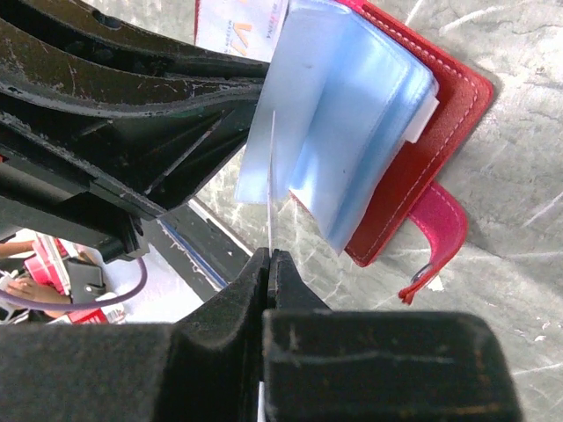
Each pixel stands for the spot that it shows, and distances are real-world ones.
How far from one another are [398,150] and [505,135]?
38mm

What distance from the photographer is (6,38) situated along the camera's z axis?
91mm

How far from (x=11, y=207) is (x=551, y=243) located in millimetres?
167

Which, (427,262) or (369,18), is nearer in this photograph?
(369,18)

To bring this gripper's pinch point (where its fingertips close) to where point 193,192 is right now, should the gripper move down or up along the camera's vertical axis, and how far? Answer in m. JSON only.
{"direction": "up", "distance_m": 0.026}

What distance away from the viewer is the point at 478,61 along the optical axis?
0.391 feet

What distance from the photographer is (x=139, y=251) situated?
0.519ft

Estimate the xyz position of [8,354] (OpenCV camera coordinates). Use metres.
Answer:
(-0.023, 0.012, 0.032)

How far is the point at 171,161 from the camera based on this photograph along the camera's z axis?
15.0cm

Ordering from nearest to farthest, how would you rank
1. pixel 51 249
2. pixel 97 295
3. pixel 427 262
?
pixel 427 262 → pixel 97 295 → pixel 51 249

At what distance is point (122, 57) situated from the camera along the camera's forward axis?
0.127 meters

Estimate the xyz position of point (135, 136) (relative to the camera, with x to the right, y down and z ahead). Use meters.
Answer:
(-0.053, -0.027, 0.137)

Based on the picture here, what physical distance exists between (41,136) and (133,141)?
0.039 metres

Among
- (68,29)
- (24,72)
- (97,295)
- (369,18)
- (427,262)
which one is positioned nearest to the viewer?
(24,72)

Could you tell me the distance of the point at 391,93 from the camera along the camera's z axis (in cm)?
13.2

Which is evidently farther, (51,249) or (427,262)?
(51,249)

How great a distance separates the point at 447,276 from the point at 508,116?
0.071 meters

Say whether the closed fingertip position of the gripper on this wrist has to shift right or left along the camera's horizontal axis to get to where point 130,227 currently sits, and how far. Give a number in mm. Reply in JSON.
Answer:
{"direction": "left", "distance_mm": 58}

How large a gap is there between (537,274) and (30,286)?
4.785 ft

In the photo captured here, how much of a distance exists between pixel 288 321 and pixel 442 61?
0.399 ft

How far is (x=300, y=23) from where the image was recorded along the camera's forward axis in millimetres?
134

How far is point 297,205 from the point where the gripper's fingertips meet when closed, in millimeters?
72

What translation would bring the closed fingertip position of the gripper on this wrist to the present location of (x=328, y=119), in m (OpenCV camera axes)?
(0.022, -0.056, 0.008)

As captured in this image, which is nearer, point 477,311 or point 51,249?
point 477,311

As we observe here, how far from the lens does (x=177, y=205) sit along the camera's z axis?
0.549 ft

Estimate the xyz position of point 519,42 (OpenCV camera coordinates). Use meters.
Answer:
(0.070, -0.049, 0.109)

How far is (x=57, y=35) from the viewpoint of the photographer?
11.3 cm
